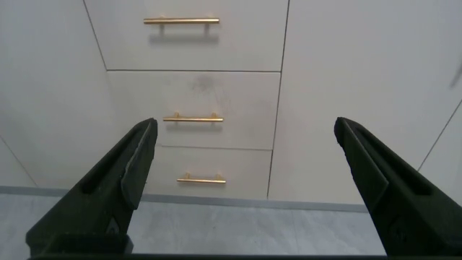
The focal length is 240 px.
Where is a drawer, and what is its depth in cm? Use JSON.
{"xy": [238, 44], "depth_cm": 49.9}
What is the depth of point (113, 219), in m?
0.08
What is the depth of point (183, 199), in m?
0.84
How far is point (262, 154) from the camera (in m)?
0.69
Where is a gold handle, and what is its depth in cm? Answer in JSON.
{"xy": [175, 118], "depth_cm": 61.4}
